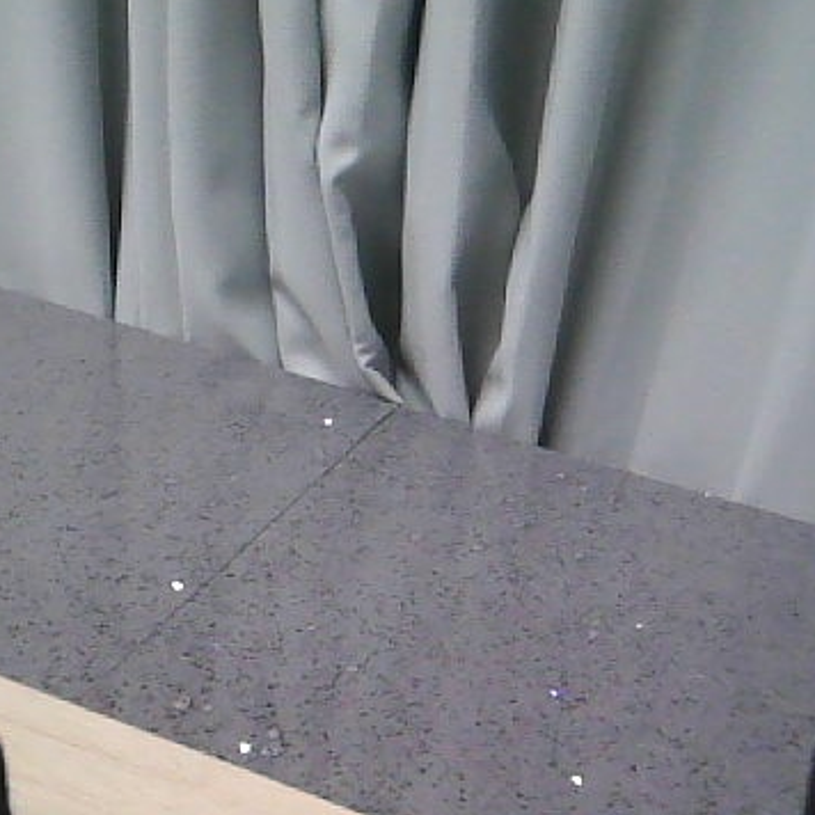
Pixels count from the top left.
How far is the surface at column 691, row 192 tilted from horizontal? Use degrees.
89 deg

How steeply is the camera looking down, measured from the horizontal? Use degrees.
25 deg

